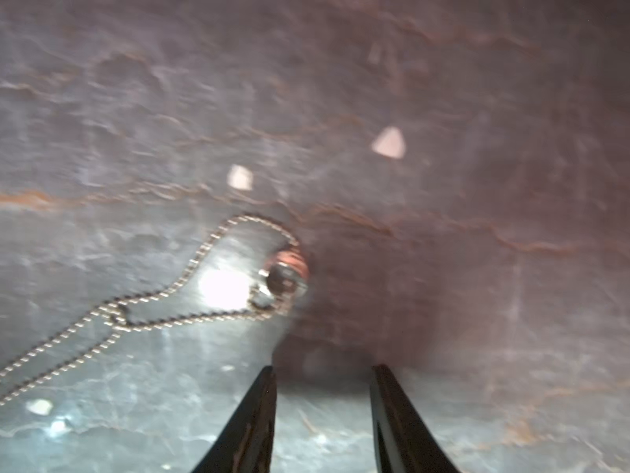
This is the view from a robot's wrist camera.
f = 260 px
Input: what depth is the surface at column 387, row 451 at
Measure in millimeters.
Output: 78 mm
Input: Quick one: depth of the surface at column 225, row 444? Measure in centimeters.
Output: 6.5 cm
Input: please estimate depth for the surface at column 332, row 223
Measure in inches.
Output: 3.5 in
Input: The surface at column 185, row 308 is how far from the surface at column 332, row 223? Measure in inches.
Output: 2.3 in
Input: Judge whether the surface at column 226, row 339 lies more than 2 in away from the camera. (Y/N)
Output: Y
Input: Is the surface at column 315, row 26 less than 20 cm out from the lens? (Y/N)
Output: Y
